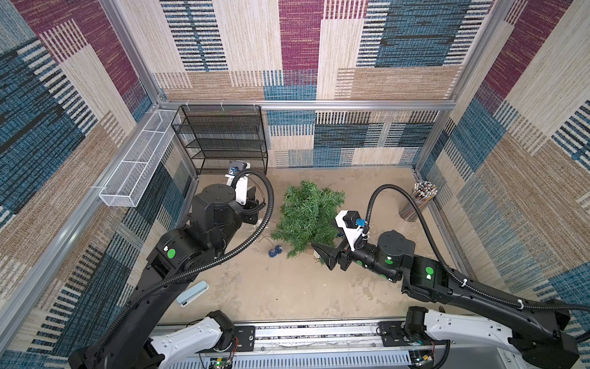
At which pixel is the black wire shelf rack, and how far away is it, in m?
(217, 139), 1.131 m
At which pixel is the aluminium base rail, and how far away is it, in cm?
(272, 346), 73.9 cm
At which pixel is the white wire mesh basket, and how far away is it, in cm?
(124, 188), 70.9 cm
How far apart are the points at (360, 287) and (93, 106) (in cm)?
101.9
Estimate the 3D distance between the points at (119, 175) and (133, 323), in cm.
51.2
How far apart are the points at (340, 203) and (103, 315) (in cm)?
78.5
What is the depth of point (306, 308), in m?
0.811
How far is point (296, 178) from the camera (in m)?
1.200
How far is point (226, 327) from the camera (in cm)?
64.3
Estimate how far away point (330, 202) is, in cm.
71.4
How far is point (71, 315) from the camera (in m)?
0.584
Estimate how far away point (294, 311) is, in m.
0.803
